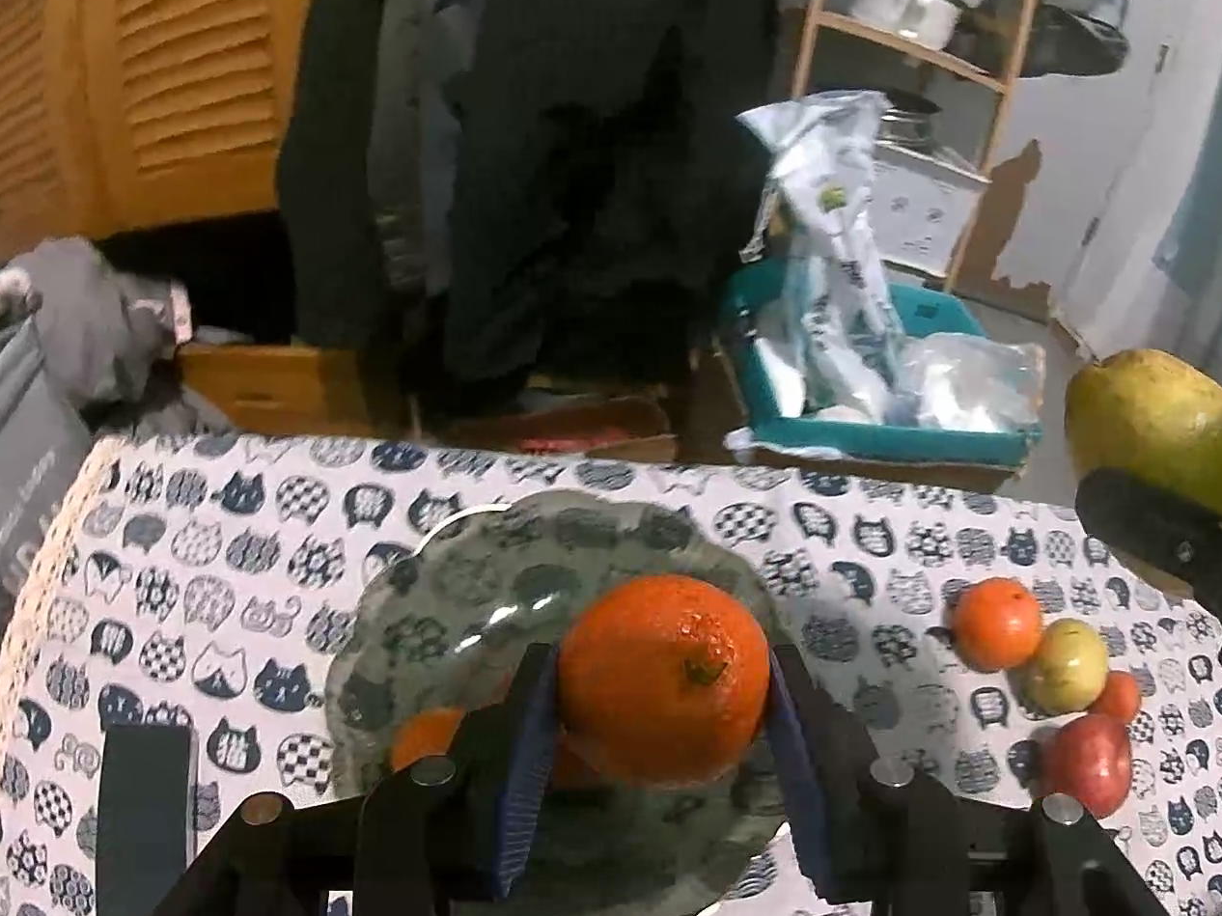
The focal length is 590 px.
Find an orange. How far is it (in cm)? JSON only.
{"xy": [664, 676], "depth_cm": 10.1}
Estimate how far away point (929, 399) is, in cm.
58.0
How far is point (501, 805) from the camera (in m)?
0.07
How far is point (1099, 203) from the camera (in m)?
1.30
